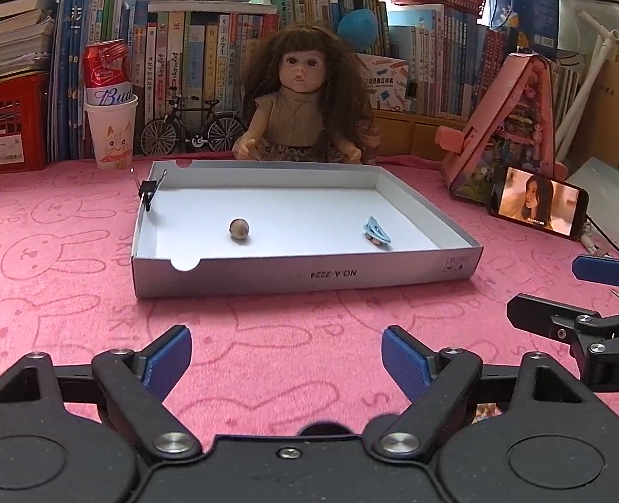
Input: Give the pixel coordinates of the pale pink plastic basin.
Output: No pale pink plastic basin in this image.
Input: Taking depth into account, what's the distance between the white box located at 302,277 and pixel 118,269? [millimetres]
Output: 147 millimeters.
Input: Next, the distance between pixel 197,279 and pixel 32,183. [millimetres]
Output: 349 millimeters.
